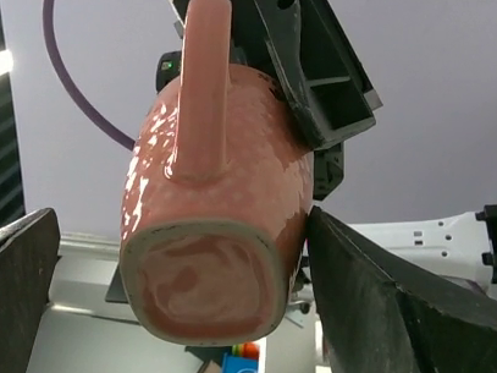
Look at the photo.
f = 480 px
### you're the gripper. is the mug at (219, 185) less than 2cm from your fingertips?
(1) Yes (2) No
2

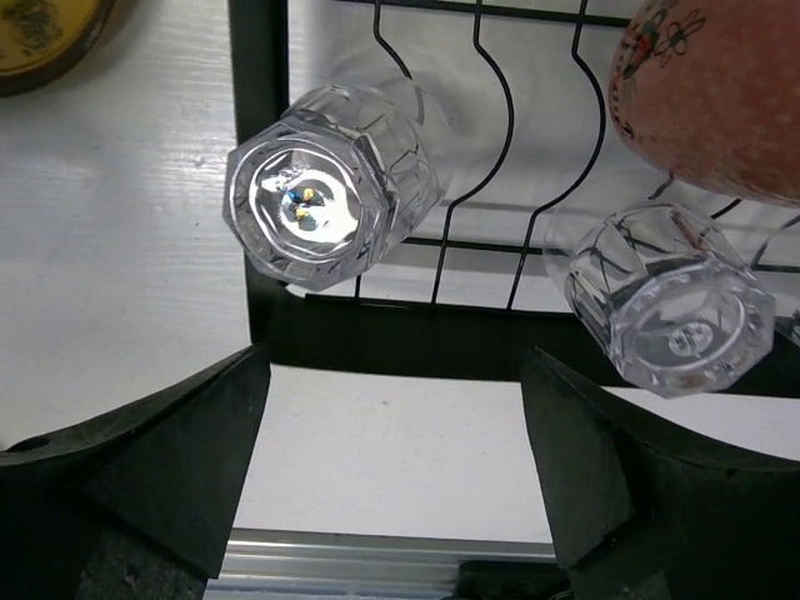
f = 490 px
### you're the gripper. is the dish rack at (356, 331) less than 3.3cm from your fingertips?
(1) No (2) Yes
1

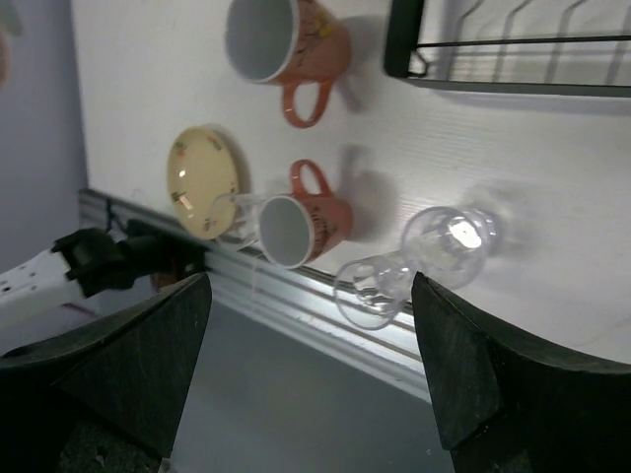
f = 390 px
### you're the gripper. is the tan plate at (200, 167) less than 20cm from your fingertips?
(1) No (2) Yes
1

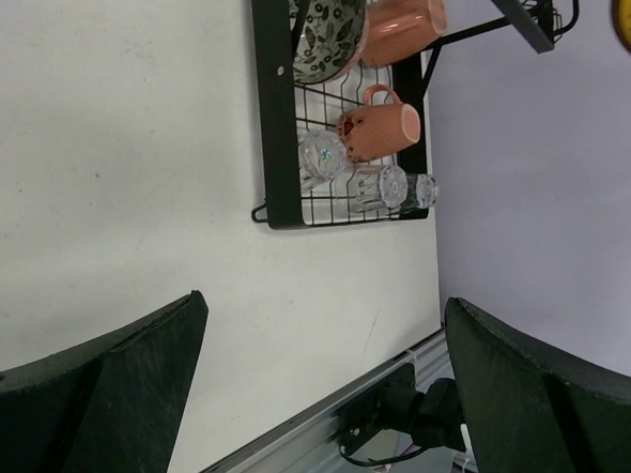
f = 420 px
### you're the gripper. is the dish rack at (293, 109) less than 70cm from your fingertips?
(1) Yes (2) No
1

